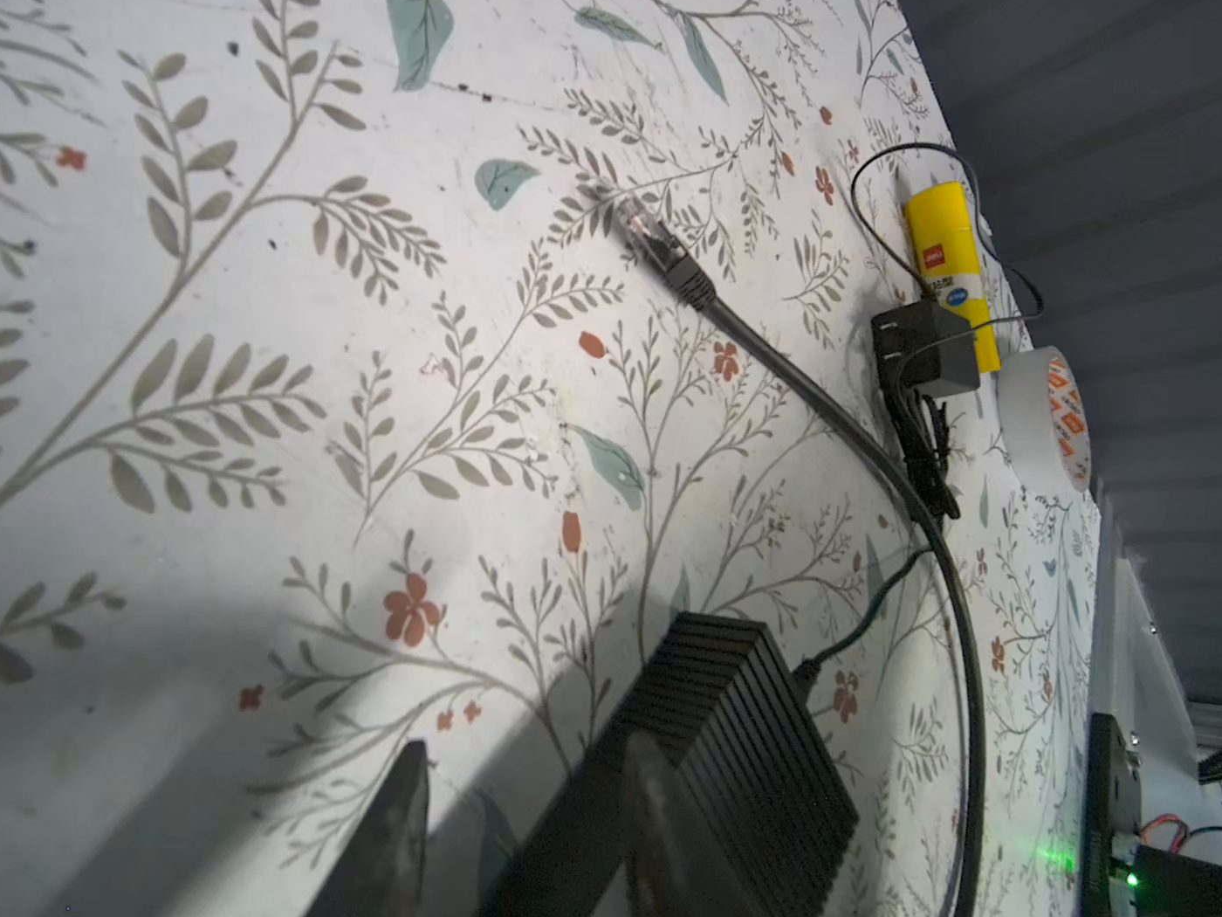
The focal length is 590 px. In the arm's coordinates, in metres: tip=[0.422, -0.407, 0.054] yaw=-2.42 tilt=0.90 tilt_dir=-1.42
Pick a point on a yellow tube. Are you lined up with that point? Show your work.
Yellow tube: at (941, 219)
Where the gripper would land, going straight down: (423, 737)
Gap right in the picture ≈ 0.280 m
Gap up in the picture ≈ 0.206 m
Picture right, in the arm's axes = (cos(yaw), sin(yaw)) = (cos(-2.42), sin(-2.42)) = (-0.751, -0.661)
Picture up, in the arm's axes = (-sin(yaw), cos(yaw)) = (0.661, -0.751)
Move = gap right · picture right + gap up · picture up = 0.280 · (-0.751, -0.661) + 0.206 · (0.661, -0.751) = (-0.074, -0.340) m
Target = tip + move = (0.422, -0.407) + (-0.074, -0.340) = (0.348, -0.747) m
Length of the move = √((-0.074)² + (-0.340)²) = 0.348 m
Lined up (within 0.02 m)? 0.348 ≥ 0.02, so no
